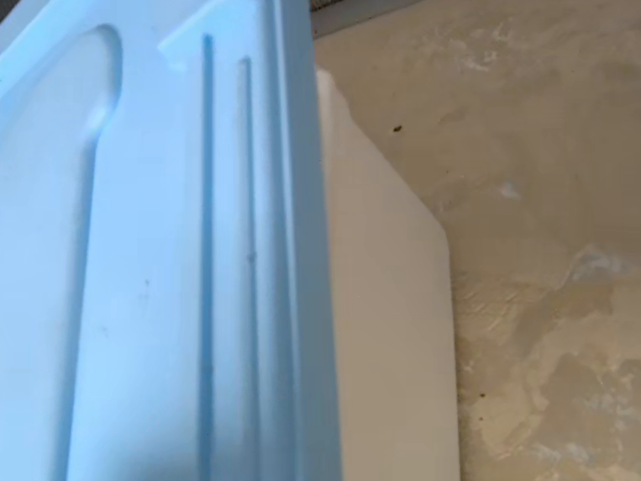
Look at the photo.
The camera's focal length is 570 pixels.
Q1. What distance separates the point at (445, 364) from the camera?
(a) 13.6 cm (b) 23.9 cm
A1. (b) 23.9 cm

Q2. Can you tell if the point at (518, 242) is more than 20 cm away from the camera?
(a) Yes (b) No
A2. (a) Yes

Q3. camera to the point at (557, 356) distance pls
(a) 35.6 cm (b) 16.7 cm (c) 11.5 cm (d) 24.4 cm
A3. (d) 24.4 cm

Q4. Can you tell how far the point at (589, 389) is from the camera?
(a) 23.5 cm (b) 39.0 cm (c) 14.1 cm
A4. (a) 23.5 cm

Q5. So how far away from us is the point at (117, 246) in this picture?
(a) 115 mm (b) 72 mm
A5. (a) 115 mm

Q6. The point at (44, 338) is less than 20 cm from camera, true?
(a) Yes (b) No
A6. (a) Yes

